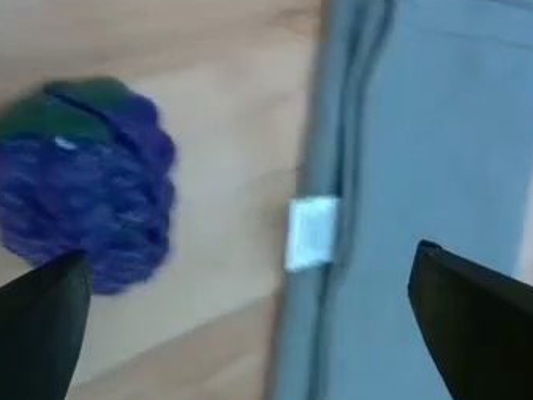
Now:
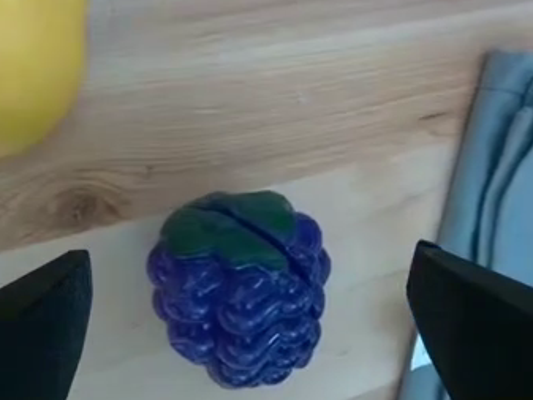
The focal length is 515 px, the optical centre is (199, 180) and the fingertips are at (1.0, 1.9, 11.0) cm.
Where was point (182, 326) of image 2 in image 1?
[10, 220]
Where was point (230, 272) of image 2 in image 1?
[57, 154]
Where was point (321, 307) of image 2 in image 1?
[169, 196]
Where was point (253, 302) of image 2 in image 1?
[84, 185]
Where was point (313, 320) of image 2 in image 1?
[157, 206]
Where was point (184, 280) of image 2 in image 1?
[7, 167]
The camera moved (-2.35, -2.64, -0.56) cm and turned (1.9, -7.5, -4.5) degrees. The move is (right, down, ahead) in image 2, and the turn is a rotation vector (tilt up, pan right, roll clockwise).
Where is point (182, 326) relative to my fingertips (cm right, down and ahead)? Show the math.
In image 1: (10, 220)
Lens distortion: small
With the camera's turn undone = (10, 220) rotated by (-1.9, 7.5, 4.5) degrees = (80, 224)
Disparity in x = 80 - 182 = -102 px
Pixels from centre = 80 - 199 = -119 px
Depth = (focal length × move right - pixels from centre × move ahead) / disparity = (515 × (-2.35) - (-119) × (-0.56)) / (-102) = (-1210.25 - 66.64) / (-102) = -1276.89 / (-102) = 12.5 cm
Right of the camera = (x - centre x) × depth / focal length = (182 - 199) × 12.5 / 515 = -0.4 cm
Down from the camera = (y - centre y) × depth / focal length = (326 - 180) × 12.5 / 515 = 3.5 cm
Offset = (right, down, depth) - fingertips = (-0.4, 3.5, 12.5) - (1.0, 1.9, 11.0) = (-1.4, 1.6, 1.5) cm
Is that point where the fingertips would close? no
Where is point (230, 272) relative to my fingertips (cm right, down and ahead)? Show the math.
In image 1: (57, 154)
Lens distortion: small
With the camera's turn undone = (57, 154) rotated by (-1.9, 7.5, 4.5) degrees = (129, 163)
Disparity in y = 163 - 272 = -109 px
Pixels from centre = 163 - 180 = -17 px
Depth = (focal length × move down - pixels from centre × move ahead) / disparity = (515 × (-2.64) - (-17) × (-0.56)) / (-109) = (-1359.6 - 9.52) / (-109) = -1369.12 / (-109) = 12.6 cm
Right of the camera = (x - centre x) × depth / focal length = (230 - 199) × 12.6 / 515 = 0.8 cm
Down from the camera = (y - centre y) × depth / focal length = (272 - 180) × 12.6 / 515 = 2.3 cm
Offset = (right, down, depth) - fingertips = (0.8, 2.3, 12.6) - (1.0, 1.9, 11.0) = (-0.2, 0.4, 1.6) cm
Is that point where the fingertips would close? maybe
